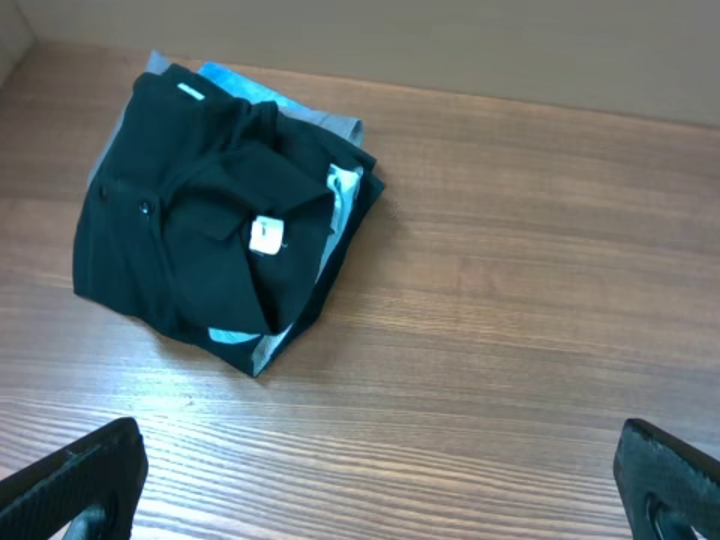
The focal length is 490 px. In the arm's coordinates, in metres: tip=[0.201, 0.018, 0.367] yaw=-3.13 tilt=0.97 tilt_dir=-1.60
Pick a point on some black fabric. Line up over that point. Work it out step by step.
Black fabric: pixel (212, 164)
Spot straight below the gripper: (354, 523)
Offset right in the picture ≈ -0.127 m
Offset up in the picture ≈ 0.251 m
Picture right, in the arm's axes = (cos(yaw), sin(yaw)) = (cos(-3.13), sin(-3.13)) = (-1.000, -0.012)
Picture up, in the arm's axes = (-sin(yaw), cos(yaw)) = (0.012, -1.000)
Move = offset right × picture right + offset up × picture up = -0.127 × (-1.000, -0.012) + 0.251 × (0.012, -1.000) = (0.130, -0.249) m
New position = tip + move = (0.201, 0.018) + (0.130, -0.249) = (0.331, -0.231) m
Length of the move = √(0.130² + (-0.249)²) = 0.281 m
Lined up before moving (within 0.02 m)? 0.281 ≥ 0.02, so no
